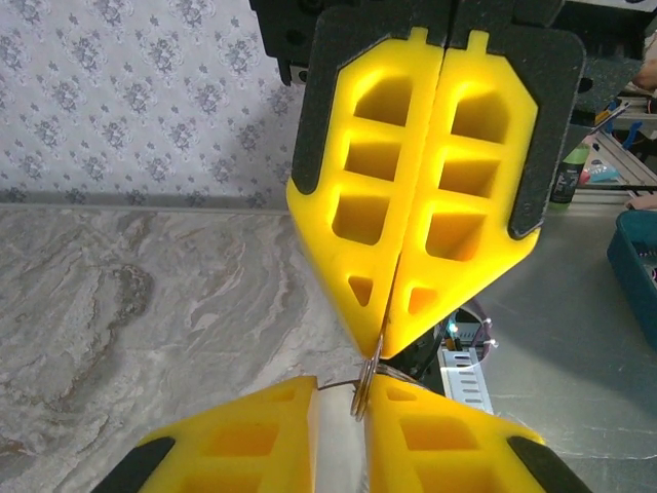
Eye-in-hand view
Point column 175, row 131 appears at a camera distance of 0.675 m.
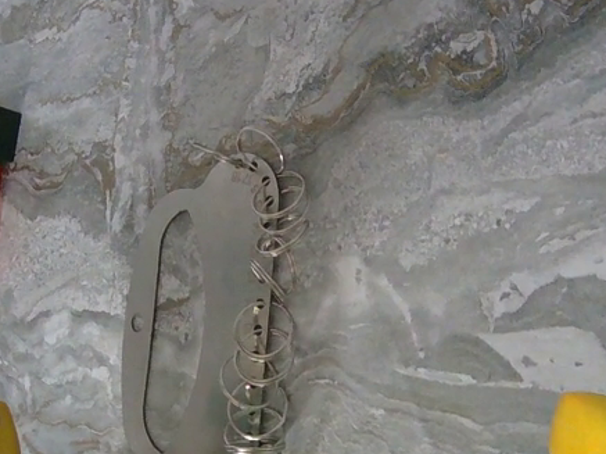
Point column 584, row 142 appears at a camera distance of 0.163 m.
